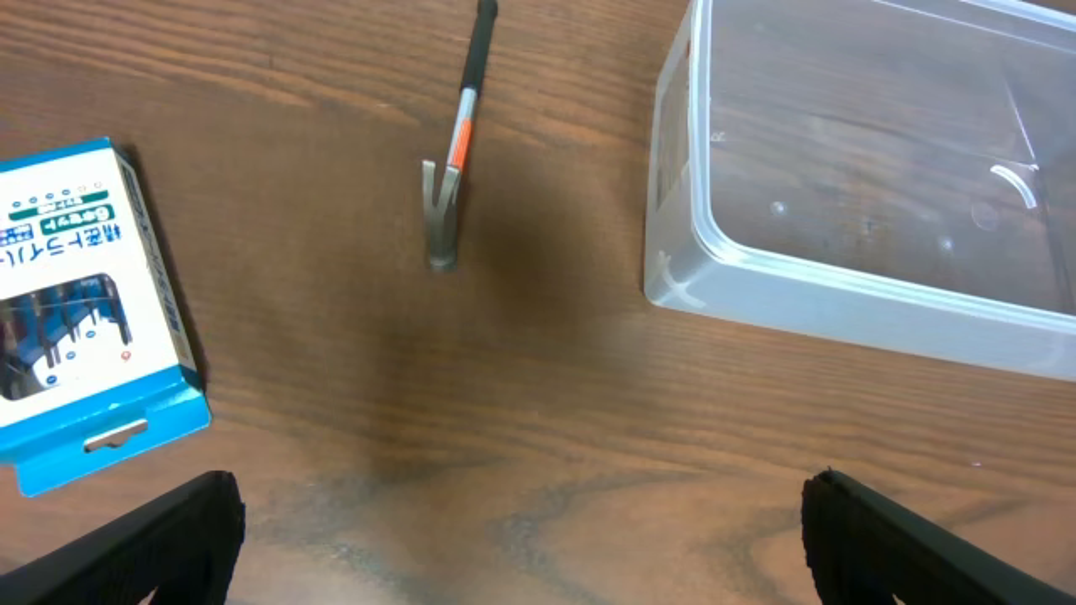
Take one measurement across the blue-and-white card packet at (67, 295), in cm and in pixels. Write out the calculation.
Real span ≈ 14.6 cm
Opposite edges: (30, 157), (112, 462)
Span in pixels = √((112 − 30)² + (462 − 157)²) = 316 px
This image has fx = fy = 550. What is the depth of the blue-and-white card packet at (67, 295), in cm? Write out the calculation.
Depth = focal length × real span / span in pixels = 550 × 14.6 / 316 = 25.4 cm
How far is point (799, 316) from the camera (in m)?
0.272
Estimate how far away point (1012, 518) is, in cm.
29.9
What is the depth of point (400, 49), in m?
0.331
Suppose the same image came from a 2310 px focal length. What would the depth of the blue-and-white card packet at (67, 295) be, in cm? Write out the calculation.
Depth = focal length × real span / span in pixels = 2310 × 14.6 / 316 = 106.7 cm
